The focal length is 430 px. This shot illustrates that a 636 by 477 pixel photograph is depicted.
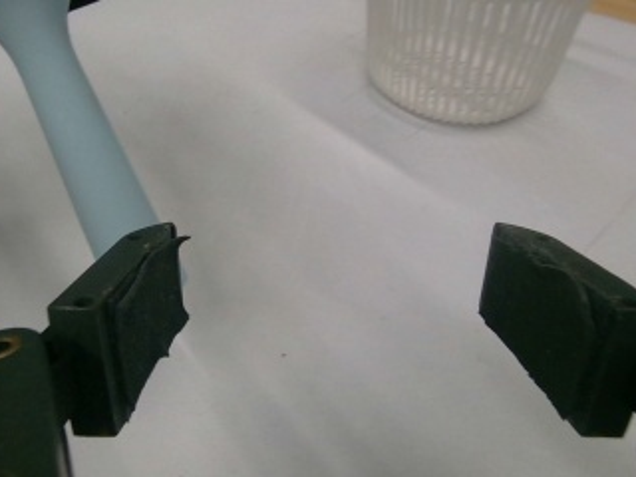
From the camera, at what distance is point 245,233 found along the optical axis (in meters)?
0.24

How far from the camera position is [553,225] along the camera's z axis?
231 millimetres

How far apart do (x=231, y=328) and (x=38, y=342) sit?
5.60 inches

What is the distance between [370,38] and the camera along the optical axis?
0.29 metres

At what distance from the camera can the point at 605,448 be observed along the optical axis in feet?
0.54

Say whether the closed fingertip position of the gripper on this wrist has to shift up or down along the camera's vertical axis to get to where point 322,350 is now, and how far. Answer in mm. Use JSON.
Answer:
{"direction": "down", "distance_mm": 42}

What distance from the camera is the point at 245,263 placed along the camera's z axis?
0.23 meters

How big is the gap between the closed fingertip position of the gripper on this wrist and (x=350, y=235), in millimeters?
123

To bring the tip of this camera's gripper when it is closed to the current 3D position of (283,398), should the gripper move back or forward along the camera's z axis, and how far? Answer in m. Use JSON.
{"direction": "forward", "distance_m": 0.070}

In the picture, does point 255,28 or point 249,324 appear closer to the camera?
point 249,324

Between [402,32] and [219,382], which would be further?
[402,32]

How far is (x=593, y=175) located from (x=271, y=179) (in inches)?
7.29

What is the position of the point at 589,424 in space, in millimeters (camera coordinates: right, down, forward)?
(46, 32, 75)

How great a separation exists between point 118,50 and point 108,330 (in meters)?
0.38

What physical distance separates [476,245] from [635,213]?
0.285ft

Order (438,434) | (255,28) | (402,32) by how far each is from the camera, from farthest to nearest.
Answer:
(255,28)
(402,32)
(438,434)

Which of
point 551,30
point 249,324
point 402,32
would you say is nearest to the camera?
point 249,324

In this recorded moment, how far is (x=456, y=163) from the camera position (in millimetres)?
264

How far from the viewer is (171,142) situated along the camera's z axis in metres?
0.29

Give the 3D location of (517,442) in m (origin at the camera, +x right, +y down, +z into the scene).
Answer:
(0.076, 0.078, 0.168)

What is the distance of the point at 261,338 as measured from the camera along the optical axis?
199 mm

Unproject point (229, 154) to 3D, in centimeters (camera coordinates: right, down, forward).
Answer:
(-5.8, -5.5, 28.1)

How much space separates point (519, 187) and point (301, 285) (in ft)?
0.45

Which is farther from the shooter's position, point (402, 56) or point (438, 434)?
point (402, 56)

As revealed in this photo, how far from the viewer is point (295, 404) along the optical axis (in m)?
0.18

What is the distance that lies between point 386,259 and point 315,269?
1.46 inches

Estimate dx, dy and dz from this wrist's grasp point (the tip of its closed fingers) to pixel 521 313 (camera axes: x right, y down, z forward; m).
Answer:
(0.039, 0.007, -0.021)
